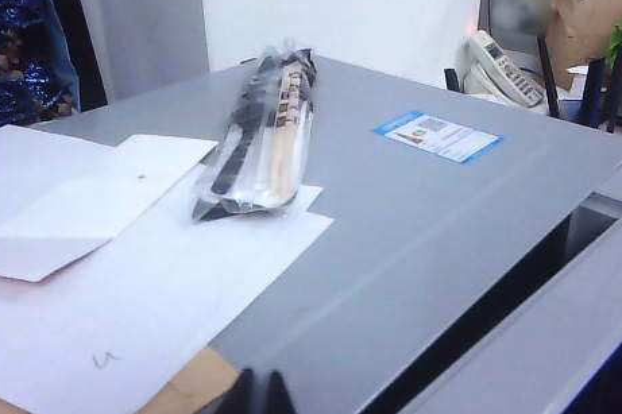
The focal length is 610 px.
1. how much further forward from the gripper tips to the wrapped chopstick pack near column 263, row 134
around 227 millimetres
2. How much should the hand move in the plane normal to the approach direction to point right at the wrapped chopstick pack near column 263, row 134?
left: 24 millimetres and down: 82 millimetres
